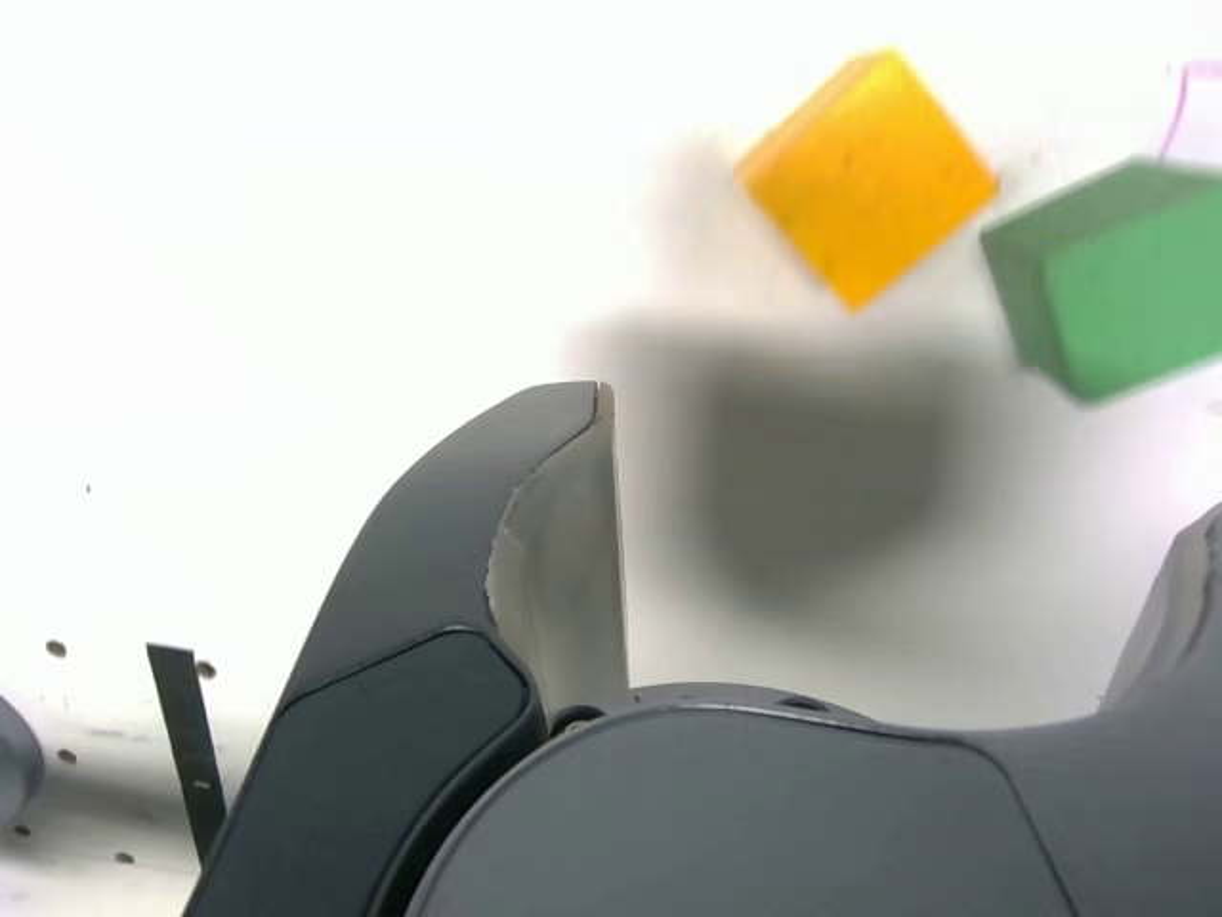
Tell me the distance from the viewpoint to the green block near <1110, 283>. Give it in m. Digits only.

0.167

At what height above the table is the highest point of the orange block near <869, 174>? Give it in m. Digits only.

0.040

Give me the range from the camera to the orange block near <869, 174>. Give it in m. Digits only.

0.162

